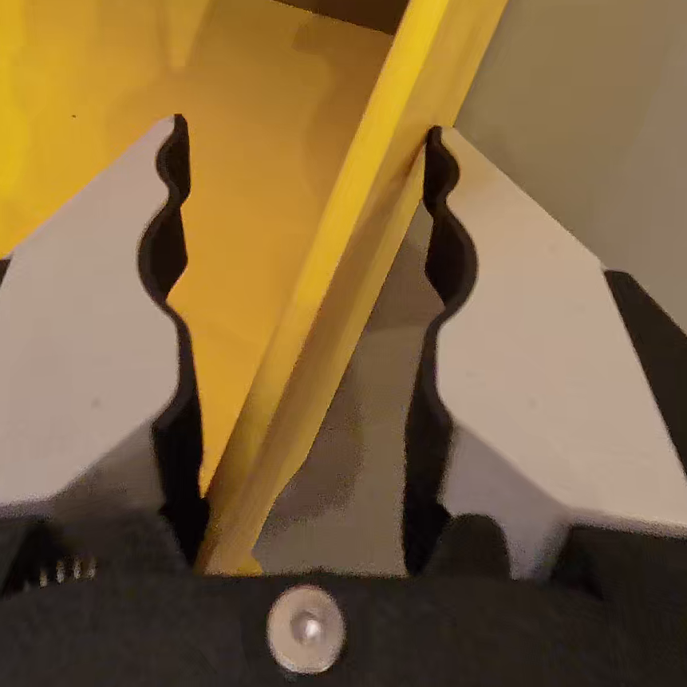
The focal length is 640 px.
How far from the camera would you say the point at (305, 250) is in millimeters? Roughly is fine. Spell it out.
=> One hundred ninety-four millimetres.
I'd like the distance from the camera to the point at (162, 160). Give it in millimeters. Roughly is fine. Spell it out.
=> One hundred ten millimetres.
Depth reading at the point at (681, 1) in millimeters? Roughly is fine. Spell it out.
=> One hundred fifty millimetres.
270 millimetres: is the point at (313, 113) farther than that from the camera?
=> No.
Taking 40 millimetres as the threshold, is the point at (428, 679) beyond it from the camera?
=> Yes.
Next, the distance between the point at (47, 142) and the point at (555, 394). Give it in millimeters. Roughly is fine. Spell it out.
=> Two hundred seven millimetres.
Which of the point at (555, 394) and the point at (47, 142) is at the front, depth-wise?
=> The point at (555, 394).
